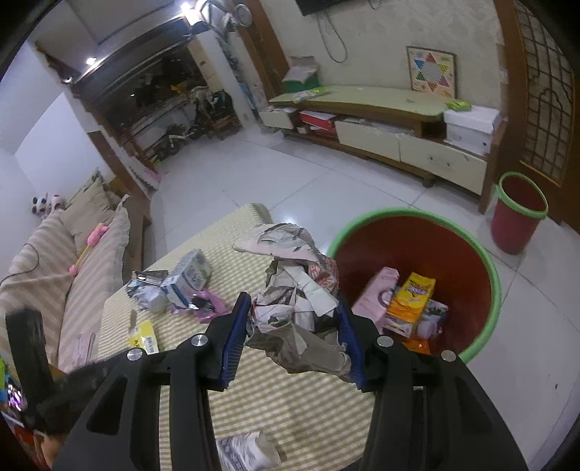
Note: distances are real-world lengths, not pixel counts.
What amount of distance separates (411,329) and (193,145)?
163.47 inches

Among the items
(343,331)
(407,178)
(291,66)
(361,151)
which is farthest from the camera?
(291,66)

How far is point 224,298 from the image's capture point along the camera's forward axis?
1.145 feet

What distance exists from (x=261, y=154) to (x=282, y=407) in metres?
1.953

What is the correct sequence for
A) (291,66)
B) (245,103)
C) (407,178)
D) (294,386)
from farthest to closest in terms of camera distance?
(245,103) → (291,66) → (407,178) → (294,386)

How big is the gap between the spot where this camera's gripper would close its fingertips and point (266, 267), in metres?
0.237

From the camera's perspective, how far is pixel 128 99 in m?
2.604

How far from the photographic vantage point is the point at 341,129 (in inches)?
47.96

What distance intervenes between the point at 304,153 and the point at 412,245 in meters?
1.448

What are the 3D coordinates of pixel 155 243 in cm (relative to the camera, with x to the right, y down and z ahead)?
(-105.9, -0.6, 152.7)

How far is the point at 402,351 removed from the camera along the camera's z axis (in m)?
0.065

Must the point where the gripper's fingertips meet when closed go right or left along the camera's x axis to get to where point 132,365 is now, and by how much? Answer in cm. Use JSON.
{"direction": "left", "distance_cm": 5.5}

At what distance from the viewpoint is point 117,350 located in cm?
34.3

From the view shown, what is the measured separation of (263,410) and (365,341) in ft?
0.727

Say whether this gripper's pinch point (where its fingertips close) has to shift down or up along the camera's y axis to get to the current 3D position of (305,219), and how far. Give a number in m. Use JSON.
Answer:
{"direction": "up", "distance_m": 0.163}

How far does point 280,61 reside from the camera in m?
1.628

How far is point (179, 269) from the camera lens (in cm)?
33.2

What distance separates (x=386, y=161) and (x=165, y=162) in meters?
3.949

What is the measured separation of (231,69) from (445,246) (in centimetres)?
327.1

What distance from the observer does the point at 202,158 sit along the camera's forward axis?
2558 mm

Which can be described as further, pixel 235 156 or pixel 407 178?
pixel 235 156

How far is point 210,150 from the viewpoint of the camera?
2.688 meters

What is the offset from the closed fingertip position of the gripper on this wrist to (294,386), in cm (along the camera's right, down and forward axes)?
(0.4, 13.1, 9.6)

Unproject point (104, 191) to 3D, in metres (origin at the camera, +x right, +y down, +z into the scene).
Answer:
(-1.480, -0.423, 1.288)

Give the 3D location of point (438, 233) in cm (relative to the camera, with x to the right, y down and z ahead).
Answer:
(23.1, -1.6, 29.2)

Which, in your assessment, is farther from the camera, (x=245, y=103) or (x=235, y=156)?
(x=245, y=103)

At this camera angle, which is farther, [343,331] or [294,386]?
[294,386]
